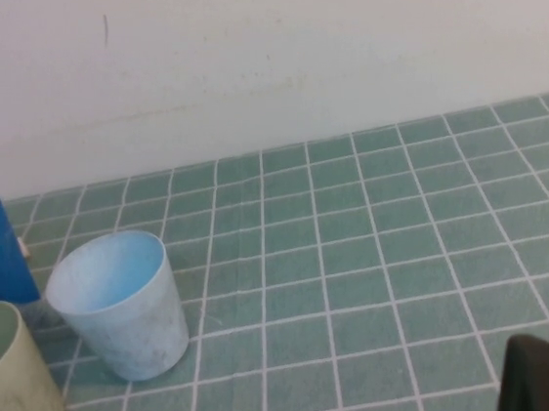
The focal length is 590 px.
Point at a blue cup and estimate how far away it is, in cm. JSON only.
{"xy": [123, 305], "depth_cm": 34.9}
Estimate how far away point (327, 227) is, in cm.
49.1
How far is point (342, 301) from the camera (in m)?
0.43
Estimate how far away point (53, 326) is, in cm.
45.3
